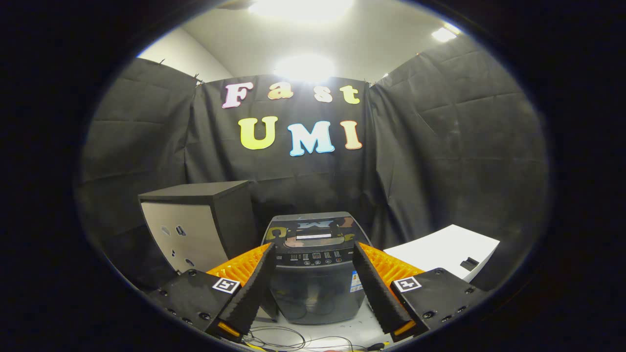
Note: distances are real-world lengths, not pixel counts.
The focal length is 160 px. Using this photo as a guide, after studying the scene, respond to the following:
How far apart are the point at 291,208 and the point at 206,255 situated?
2.811 ft

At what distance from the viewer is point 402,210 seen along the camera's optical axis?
3.318ft

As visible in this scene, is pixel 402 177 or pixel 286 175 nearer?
pixel 402 177

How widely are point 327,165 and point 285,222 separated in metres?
0.724

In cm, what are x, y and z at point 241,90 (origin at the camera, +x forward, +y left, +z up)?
(109.5, 68.8, 96.3)

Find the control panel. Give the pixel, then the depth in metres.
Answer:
[315, 256], 0.429 metres

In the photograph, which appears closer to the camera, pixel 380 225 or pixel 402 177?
pixel 402 177

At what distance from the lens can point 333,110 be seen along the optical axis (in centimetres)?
128.1

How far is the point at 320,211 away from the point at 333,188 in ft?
0.775

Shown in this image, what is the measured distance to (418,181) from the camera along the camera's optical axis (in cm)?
93.3

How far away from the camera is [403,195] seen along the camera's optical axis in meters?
1.015

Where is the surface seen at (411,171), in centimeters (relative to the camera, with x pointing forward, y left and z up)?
(98.1, -65.6, 9.2)

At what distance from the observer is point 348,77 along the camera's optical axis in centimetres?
150.3

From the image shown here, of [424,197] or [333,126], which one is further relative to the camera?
[333,126]

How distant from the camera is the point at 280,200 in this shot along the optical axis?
1.176 meters

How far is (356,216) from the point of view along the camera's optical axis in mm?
1323

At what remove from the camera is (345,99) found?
131.3cm

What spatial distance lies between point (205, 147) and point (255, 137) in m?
0.431
